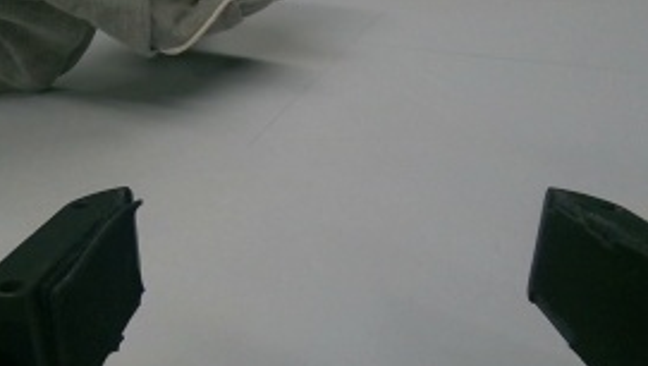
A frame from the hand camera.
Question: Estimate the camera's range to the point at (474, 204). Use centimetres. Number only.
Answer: 22.8

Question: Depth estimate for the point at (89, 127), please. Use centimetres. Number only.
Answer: 31.3

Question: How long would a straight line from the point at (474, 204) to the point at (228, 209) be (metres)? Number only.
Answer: 0.111

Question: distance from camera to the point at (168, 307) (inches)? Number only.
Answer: 7.8

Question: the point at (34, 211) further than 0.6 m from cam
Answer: No

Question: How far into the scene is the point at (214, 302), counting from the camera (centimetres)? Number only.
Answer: 19.8

